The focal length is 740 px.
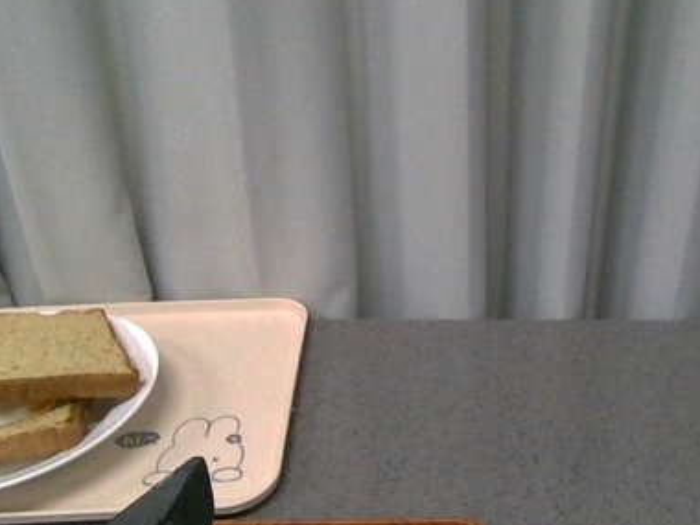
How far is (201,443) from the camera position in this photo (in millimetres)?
546

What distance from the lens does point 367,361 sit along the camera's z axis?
636 mm

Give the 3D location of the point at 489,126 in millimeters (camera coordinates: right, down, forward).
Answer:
(119, -116, 625)

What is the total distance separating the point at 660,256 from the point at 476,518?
0.326m

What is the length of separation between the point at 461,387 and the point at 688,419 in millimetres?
178

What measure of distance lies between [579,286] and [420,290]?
149 mm

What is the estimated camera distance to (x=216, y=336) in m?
0.682

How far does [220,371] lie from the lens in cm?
62.9

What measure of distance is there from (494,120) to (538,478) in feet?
0.996

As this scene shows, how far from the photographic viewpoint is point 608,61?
584 millimetres

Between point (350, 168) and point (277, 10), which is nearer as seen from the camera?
point (277, 10)

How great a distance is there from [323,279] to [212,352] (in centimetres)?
12.0

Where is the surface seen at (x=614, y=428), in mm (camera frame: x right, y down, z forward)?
(197, 124, 523)

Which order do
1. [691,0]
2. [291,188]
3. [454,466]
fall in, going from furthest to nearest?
1. [291,188]
2. [691,0]
3. [454,466]

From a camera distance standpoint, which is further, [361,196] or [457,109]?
[361,196]

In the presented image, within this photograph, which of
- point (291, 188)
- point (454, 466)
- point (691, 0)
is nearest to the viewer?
point (454, 466)

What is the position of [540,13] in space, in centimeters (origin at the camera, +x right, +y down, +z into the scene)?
(15.2, -19.8, 58.4)

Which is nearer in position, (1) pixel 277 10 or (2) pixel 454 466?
(2) pixel 454 466

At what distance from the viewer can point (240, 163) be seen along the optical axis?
2.092 feet

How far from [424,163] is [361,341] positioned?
16.9cm

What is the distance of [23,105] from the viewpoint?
0.618m

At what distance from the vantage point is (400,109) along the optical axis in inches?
24.13

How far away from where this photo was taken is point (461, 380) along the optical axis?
1.965 ft
